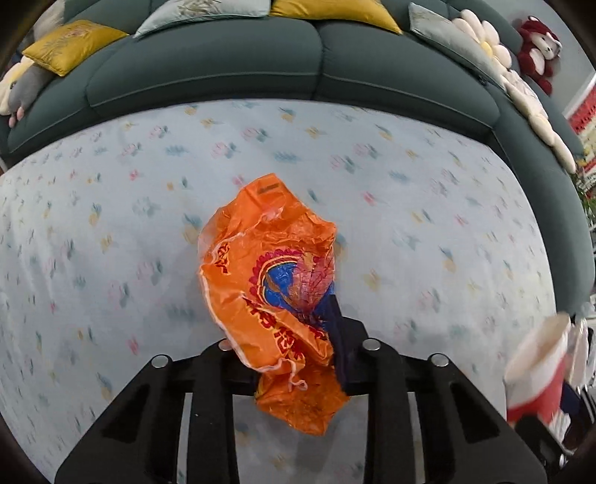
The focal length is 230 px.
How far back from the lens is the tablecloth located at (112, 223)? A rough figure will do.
around 13 cm

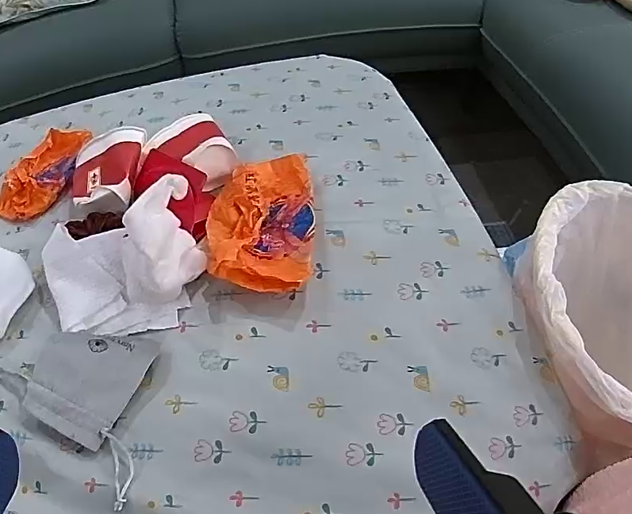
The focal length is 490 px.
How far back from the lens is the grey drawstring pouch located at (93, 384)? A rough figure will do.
around 30 cm

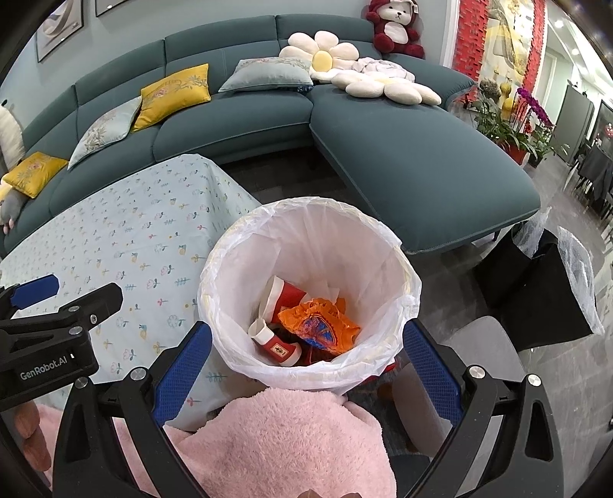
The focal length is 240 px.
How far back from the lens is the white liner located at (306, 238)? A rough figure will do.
around 39 cm

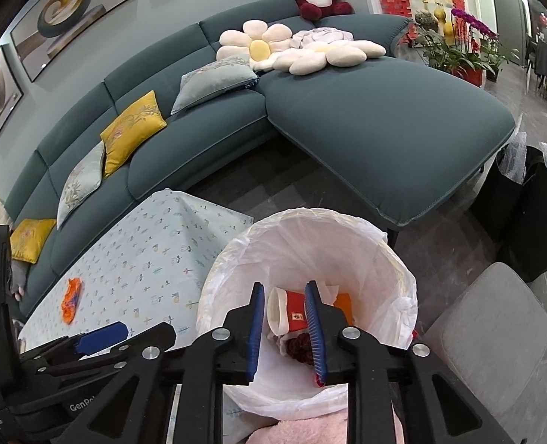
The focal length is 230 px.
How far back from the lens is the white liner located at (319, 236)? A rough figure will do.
around 33 cm

